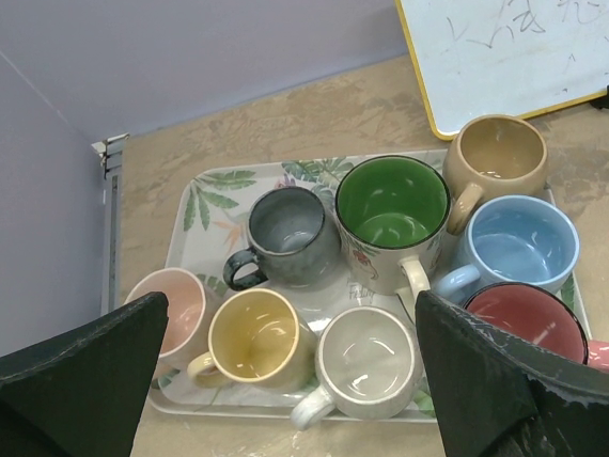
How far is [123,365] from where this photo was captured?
0.11m

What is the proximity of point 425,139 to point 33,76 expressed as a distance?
1.749 feet

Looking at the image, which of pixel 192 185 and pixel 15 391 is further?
pixel 192 185

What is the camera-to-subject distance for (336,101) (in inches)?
23.93

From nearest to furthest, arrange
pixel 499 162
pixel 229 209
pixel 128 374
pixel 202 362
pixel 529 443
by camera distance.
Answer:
1. pixel 529 443
2. pixel 128 374
3. pixel 202 362
4. pixel 499 162
5. pixel 229 209

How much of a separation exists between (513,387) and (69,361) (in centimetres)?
9.0

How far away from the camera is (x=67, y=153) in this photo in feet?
1.98

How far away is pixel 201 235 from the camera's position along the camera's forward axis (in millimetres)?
534

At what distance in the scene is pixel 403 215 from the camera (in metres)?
0.45

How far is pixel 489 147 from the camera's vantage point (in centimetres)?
44.8

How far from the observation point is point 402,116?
57.0 centimetres

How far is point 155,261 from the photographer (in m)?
0.54

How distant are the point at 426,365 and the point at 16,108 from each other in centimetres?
59.3

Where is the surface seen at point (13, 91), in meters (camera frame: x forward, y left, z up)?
(0.529, 0.368, 0.174)

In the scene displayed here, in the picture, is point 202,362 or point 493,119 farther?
point 493,119

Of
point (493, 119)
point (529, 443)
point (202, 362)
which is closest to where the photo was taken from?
point (529, 443)

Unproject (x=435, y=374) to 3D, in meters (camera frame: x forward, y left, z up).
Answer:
(0.124, -0.039, -0.044)

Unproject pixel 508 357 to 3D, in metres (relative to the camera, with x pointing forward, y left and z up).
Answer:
(0.085, -0.042, -0.027)

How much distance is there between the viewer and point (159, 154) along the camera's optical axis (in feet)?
2.06

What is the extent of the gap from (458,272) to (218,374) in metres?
0.23

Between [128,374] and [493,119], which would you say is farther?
[493,119]

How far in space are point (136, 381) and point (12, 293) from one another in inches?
15.71

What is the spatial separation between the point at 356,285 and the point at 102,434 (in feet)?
1.21
